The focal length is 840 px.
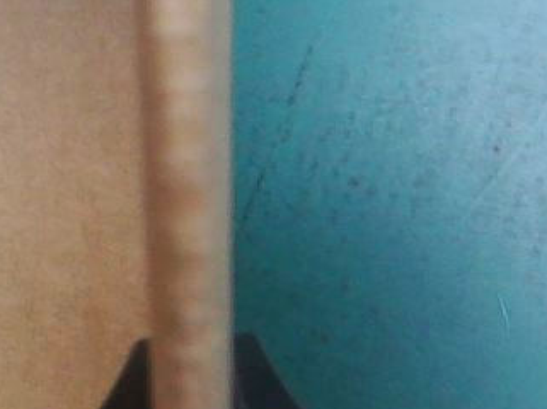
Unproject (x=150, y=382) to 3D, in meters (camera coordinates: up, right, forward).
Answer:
(-0.022, -0.015, 0.103)

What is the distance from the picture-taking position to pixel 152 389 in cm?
10.1

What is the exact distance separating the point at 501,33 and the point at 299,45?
7.6 cm

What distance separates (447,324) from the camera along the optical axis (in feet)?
1.030

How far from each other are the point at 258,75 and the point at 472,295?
0.119 metres

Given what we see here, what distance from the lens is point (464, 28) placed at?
0.325 metres

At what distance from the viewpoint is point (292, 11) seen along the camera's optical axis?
1.133ft

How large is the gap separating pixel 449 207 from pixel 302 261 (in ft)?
0.191

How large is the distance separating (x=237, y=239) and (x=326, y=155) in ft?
0.160

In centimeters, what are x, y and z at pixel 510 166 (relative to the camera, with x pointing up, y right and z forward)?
(1.4, 8.4, 31.5)

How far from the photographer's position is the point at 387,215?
1.066ft

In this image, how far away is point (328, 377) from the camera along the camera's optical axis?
1.059ft

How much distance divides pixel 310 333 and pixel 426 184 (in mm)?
71

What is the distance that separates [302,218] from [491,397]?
9.2 cm

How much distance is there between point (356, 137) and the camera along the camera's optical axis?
0.332 metres

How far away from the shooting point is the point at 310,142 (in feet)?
1.104

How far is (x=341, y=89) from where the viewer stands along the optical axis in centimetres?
33.6

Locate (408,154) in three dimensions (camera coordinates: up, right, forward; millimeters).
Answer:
(19, 50, 326)
